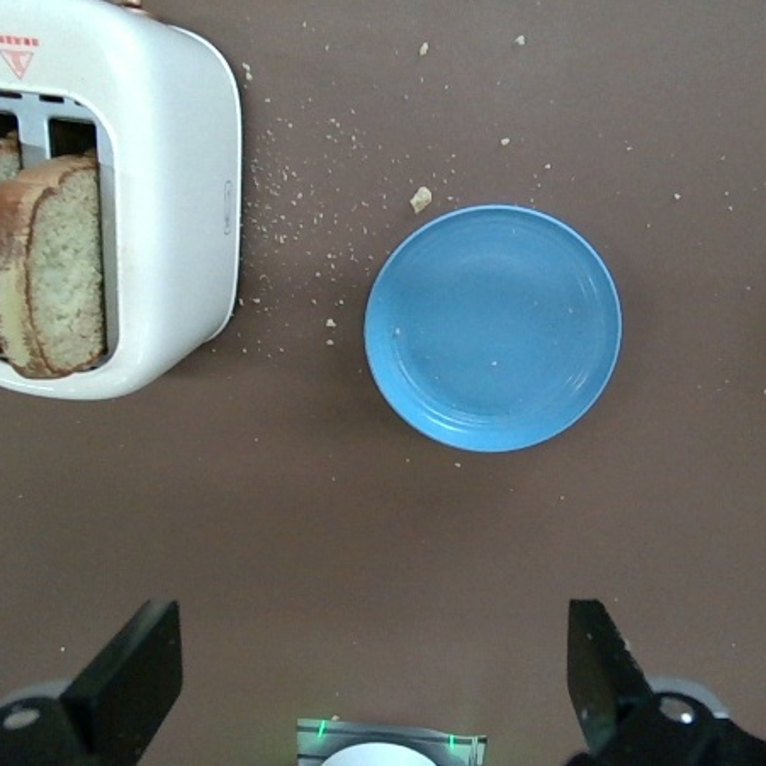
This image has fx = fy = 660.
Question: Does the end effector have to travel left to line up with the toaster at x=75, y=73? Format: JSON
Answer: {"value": true}

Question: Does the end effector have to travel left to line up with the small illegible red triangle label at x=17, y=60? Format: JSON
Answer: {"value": true}

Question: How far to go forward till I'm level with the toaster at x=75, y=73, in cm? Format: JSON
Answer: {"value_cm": 18}

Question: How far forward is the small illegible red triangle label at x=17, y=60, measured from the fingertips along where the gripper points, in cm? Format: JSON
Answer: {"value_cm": 18}

